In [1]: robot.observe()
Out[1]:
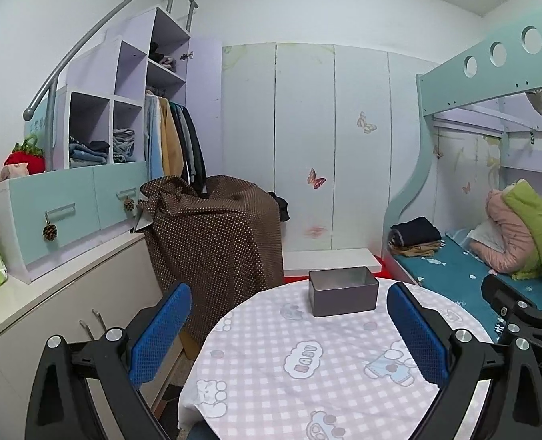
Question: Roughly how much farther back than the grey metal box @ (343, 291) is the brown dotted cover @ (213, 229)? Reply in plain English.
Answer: The extra depth of the brown dotted cover @ (213, 229) over the grey metal box @ (343, 291) is 44.0 cm.

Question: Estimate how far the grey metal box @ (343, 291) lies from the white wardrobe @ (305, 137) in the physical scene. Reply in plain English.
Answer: The distance from the white wardrobe @ (305, 137) to the grey metal box @ (343, 291) is 125.3 cm.

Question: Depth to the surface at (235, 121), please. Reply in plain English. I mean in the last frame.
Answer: The surface at (235, 121) has a depth from the camera of 152.5 cm.

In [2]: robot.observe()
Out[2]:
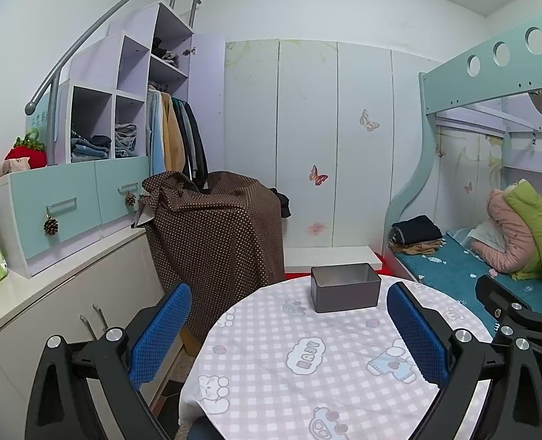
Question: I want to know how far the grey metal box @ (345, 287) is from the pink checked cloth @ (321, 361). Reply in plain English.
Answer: The distance of the grey metal box @ (345, 287) from the pink checked cloth @ (321, 361) is about 16.8 cm.

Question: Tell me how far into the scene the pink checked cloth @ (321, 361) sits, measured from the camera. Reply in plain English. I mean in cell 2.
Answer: The camera is separated from the pink checked cloth @ (321, 361) by 35.3 cm.

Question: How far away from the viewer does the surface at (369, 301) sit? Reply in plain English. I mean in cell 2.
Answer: The camera is separated from the surface at (369, 301) by 47.9 cm.

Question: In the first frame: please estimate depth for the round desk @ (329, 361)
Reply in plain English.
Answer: The camera sees the round desk @ (329, 361) at a depth of 35.7 cm.

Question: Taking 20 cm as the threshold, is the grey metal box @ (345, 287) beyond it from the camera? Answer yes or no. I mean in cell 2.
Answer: Yes.

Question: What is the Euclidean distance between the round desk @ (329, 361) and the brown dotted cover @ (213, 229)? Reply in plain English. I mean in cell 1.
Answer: As the crow flies, the round desk @ (329, 361) to the brown dotted cover @ (213, 229) is 66.7 cm.

